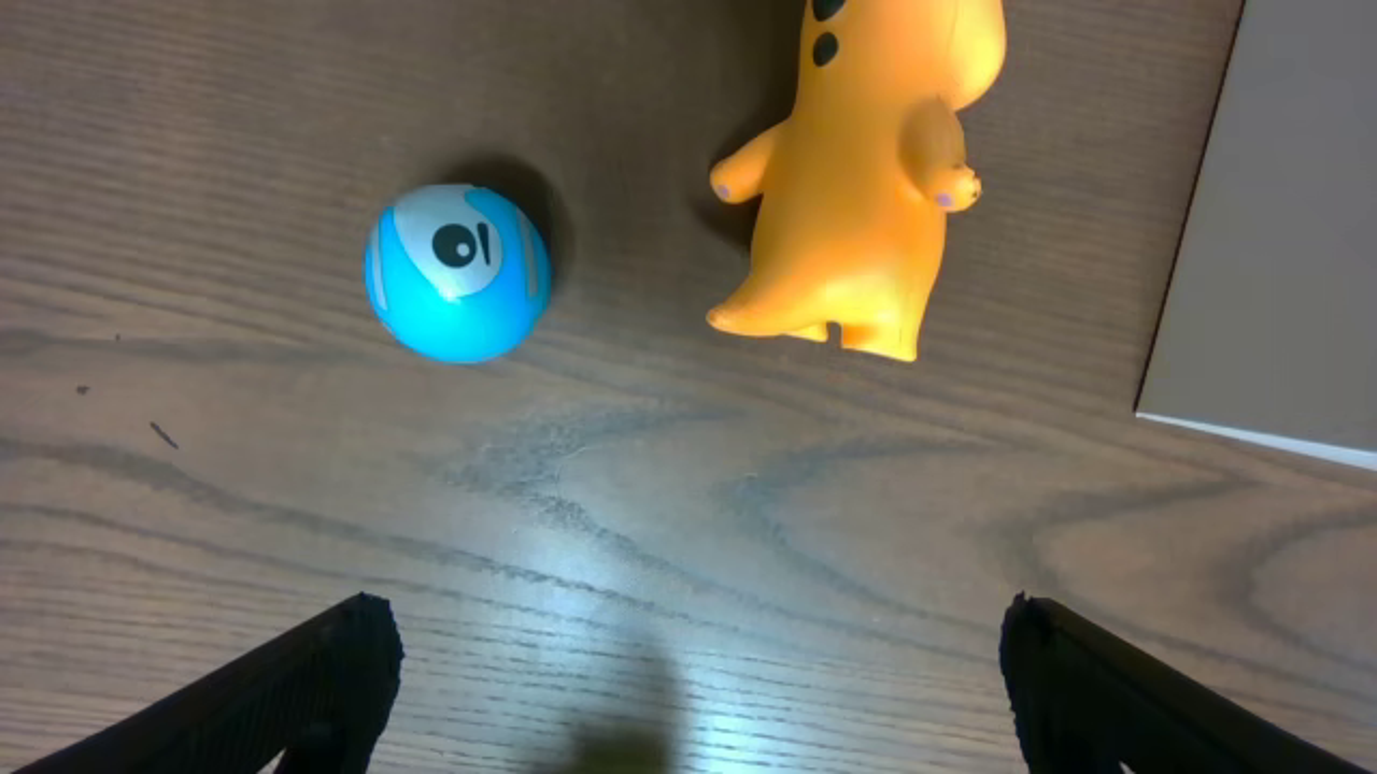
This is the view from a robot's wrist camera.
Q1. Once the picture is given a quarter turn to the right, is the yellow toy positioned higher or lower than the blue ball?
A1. Lower

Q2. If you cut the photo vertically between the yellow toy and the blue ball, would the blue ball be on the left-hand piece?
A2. Yes

